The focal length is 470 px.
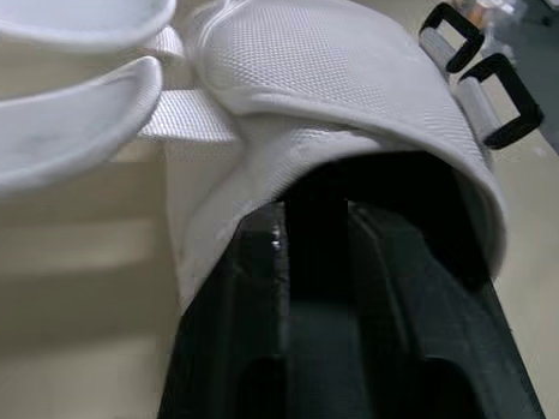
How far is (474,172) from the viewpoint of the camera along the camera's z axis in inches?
4.17

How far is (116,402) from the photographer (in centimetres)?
12.2

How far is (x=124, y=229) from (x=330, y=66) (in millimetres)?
84

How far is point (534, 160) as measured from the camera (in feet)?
0.709

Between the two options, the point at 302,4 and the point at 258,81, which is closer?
the point at 258,81

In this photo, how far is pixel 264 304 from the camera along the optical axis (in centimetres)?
6.5

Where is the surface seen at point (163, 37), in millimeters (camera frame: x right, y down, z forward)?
(-35, -52, 139)

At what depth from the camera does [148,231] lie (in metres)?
0.155

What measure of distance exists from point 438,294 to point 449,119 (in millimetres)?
61

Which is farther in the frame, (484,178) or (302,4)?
(302,4)

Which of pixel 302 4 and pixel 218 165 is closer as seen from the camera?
pixel 218 165

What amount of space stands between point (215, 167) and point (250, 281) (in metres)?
0.055

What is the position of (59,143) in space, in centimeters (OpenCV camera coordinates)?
(-4.7, -1.4, 9.8)

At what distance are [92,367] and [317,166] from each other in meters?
0.081

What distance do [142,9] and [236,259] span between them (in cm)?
10.3

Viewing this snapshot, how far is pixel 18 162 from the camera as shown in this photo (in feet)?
0.314

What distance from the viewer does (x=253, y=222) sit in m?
0.083

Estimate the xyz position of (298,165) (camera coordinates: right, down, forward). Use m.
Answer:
(0.004, -0.010, 0.101)

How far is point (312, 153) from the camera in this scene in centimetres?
10.1

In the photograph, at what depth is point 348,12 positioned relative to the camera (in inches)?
5.90

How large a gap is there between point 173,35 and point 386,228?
0.100 m
